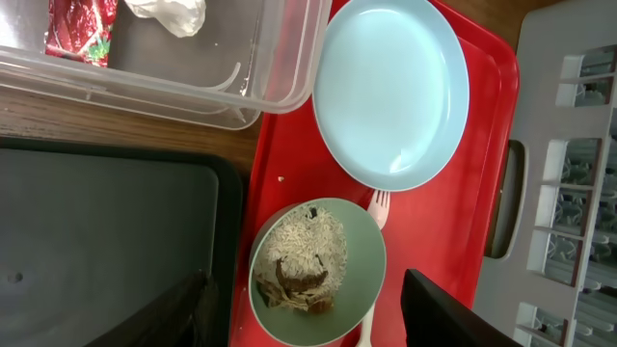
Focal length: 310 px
Prompt: How far is the fingertip position from the black tray at (71, 169)? No need to be exact. Answer in a sentence.
Response: I estimate 19 cm.

Prompt: How far is the fingertip position from the red wrapper at (82, 18)? No need to be exact. Answer in a sentence.
Response: I estimate 21 cm.

Prompt: How far is the fingertip position from the white plastic fork at (378, 208)? No need to be exact. Answer in a sentence.
Response: I estimate 23 cm.

Prompt: How far is the fingertip position from the bowl at (294, 327)? No need to be exact. Answer in a sentence.
Response: I estimate 18 cm.

